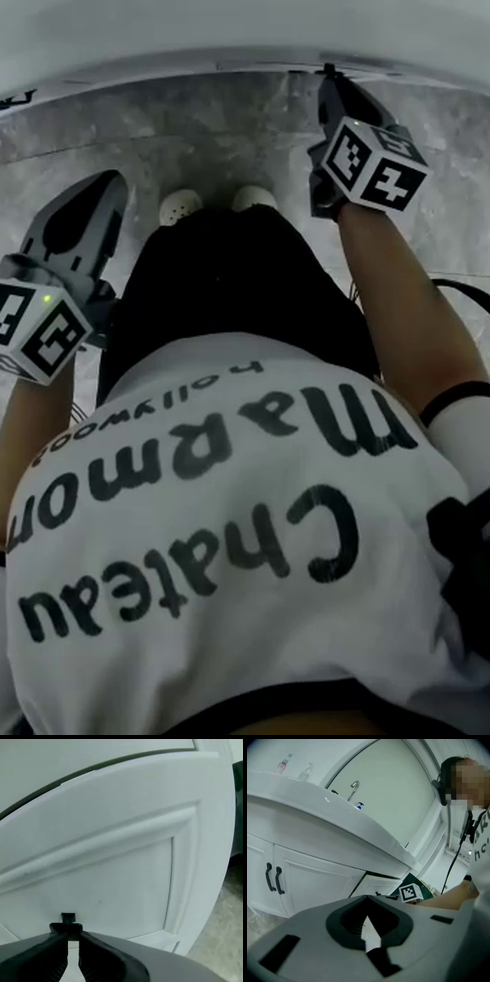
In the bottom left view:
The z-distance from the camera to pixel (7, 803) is 6 centimetres.
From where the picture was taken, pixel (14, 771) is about 5 centimetres away.
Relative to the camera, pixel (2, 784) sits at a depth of 5 centimetres.
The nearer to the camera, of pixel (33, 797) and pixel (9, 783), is pixel (9, 783).
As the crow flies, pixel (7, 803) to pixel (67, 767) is 5 centimetres.
